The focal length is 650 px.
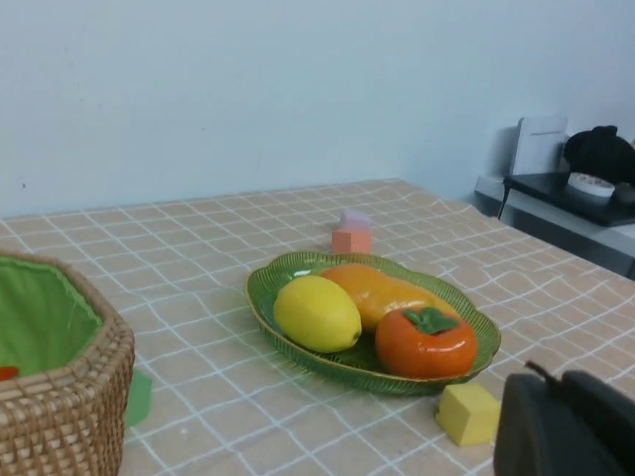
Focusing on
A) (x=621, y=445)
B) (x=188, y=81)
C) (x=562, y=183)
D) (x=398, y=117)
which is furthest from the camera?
(x=562, y=183)

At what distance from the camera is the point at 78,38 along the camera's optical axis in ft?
2.47

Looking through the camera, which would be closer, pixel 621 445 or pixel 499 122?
pixel 621 445

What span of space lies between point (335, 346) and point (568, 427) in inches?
20.24

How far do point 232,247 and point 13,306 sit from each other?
419 millimetres

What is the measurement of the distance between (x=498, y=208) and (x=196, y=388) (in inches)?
42.82

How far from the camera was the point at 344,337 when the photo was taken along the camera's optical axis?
1.959 ft

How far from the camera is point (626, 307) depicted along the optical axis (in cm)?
92.0

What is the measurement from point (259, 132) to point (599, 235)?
72.5 cm

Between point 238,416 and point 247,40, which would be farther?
point 247,40

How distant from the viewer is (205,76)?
0.89 meters

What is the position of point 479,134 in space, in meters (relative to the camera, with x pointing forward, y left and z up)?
(1.389, -0.338, 0.217)

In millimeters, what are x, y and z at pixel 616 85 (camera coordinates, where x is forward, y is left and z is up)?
(1664, -739, 378)

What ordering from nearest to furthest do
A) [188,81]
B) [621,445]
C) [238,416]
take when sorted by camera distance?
1. [621,445]
2. [238,416]
3. [188,81]

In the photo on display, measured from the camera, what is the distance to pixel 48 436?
12.56 inches

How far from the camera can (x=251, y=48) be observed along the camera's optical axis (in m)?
0.92

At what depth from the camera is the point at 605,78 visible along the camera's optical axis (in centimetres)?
161.7

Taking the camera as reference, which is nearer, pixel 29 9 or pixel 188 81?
pixel 29 9

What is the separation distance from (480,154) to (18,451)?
1256 millimetres

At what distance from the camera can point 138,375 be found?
48.8 centimetres

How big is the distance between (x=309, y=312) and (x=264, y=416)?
10.6 centimetres

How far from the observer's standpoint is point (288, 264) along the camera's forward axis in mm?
744

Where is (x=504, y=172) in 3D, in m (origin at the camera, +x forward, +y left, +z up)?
(1.504, -0.422, 0.147)
